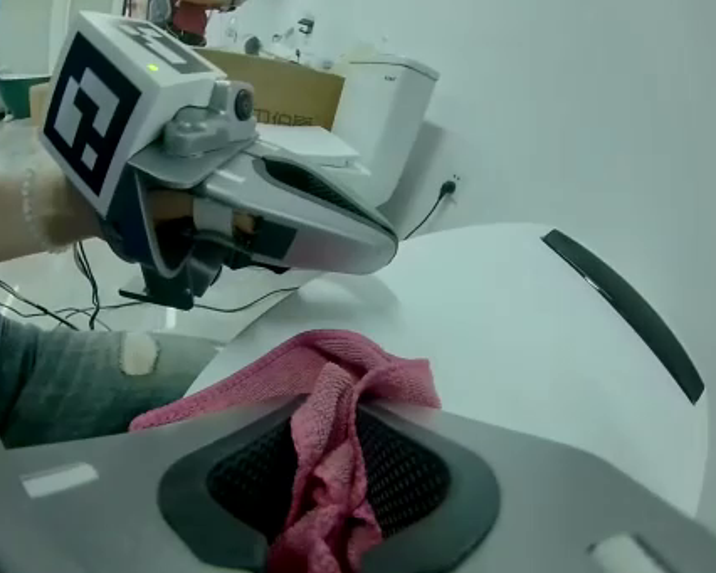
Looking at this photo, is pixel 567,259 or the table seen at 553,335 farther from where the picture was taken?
pixel 567,259

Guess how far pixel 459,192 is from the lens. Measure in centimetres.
69.8

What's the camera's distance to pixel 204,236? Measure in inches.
4.3

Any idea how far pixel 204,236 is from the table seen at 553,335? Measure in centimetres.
27.5

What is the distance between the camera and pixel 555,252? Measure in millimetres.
307

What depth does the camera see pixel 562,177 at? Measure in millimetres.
464

